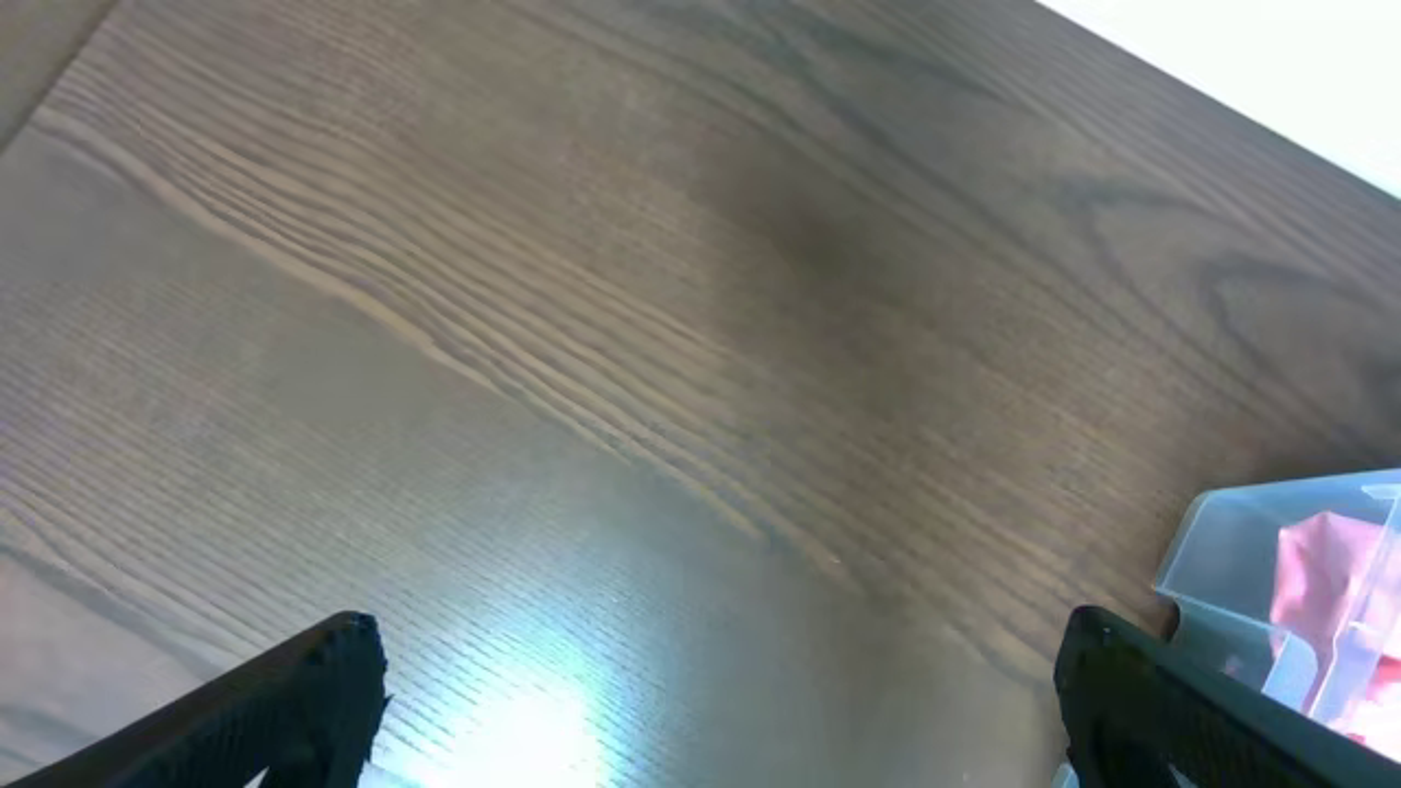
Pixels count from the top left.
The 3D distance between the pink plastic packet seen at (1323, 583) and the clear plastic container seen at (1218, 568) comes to 49 mm.
